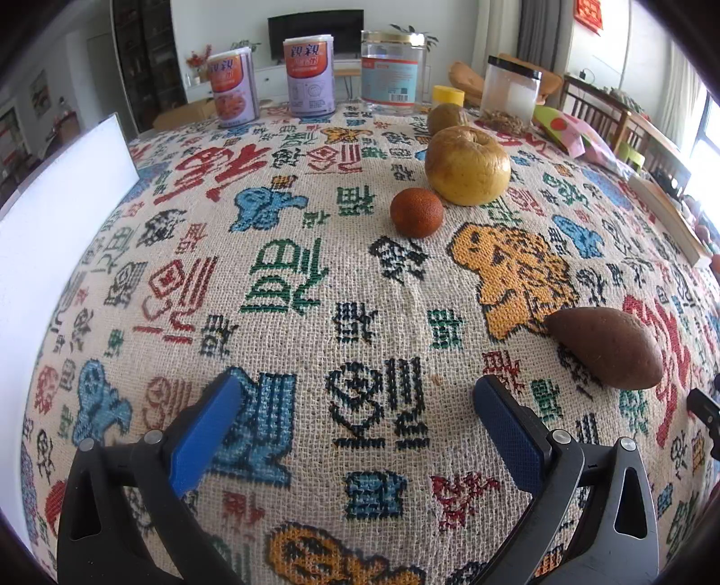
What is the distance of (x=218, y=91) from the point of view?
0.271m

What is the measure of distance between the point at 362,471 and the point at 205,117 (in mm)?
2808

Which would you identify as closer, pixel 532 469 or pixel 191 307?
pixel 532 469

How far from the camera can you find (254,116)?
326mm

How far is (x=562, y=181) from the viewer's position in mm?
239

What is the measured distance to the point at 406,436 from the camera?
3.92 inches

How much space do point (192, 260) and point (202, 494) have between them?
0.139 meters

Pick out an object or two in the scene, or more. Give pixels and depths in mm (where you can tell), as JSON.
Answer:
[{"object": "brown oval fruit", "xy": [605, 348]}, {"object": "small reddish-orange fruit", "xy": [416, 212], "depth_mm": 149}, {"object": "clear jar", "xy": [393, 68]}, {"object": "brownish round fruit", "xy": [446, 118], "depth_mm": 241}, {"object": "black-lidded jar", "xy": [511, 92], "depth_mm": 271}, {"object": "large yellow apple-like fruit", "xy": [467, 164], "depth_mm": 153}]

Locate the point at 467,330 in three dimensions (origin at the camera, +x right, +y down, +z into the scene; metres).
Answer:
(0.055, 0.016, 0.128)

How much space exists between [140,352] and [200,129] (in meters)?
0.397

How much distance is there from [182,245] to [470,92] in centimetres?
190.3

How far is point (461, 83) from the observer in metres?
1.310

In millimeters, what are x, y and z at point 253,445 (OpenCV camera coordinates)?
(-42, 60, 97)

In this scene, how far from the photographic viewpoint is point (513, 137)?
0.310m

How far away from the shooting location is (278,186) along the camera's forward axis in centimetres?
20.5

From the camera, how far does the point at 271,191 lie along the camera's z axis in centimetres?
20.2

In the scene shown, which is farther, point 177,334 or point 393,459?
point 177,334

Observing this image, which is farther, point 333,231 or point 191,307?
point 333,231
